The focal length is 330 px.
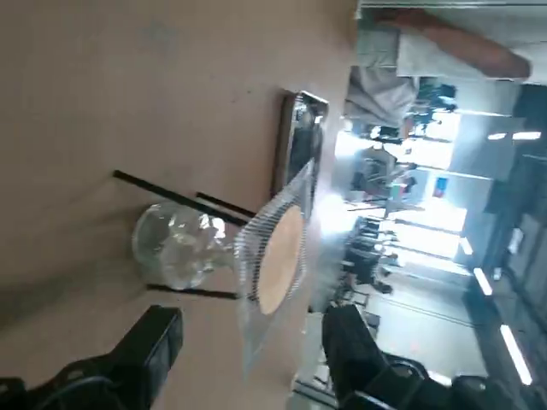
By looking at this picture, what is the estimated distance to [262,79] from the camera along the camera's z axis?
43.1cm

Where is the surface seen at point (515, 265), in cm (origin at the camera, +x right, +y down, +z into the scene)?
(387.1, 91.7, 529.0)

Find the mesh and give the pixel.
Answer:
(249, 247)

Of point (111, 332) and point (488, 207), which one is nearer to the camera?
point (111, 332)

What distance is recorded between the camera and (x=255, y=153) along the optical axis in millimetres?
456

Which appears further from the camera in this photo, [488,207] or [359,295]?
[359,295]

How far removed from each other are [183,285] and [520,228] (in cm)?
652.3

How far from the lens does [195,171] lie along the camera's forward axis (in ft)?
1.107

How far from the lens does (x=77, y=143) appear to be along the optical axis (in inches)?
8.36

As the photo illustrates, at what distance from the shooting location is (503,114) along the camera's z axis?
5.255 metres

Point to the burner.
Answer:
(174, 247)

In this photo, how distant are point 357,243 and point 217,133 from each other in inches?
247.00

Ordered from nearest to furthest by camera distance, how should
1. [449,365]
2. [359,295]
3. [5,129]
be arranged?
[5,129]
[449,365]
[359,295]

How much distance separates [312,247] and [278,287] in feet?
2.166

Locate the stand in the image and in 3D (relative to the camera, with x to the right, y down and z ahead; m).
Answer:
(182,200), at (-0.066, -0.006, 0.234)

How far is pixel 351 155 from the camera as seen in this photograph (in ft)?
18.250

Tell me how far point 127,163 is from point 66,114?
0.197 ft

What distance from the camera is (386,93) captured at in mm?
1699

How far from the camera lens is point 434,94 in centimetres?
550.4

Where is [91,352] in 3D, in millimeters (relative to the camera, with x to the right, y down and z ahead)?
(-146, 114, 259)
